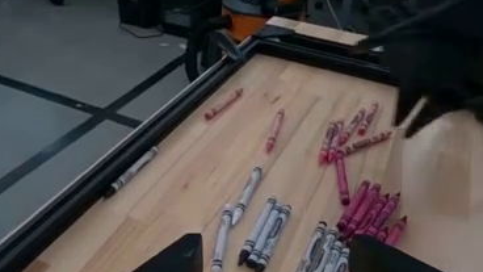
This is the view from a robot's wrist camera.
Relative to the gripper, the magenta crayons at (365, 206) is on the right.
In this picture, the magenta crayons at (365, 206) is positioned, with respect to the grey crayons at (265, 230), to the right.
